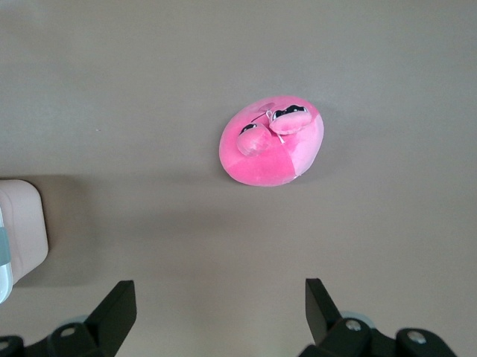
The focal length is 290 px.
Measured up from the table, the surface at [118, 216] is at 0.000 meters.
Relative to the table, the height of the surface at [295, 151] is 0.137 meters.
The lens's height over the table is 0.584 meters.
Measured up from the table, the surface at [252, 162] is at 0.128 meters.
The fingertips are 0.433 meters off the table.
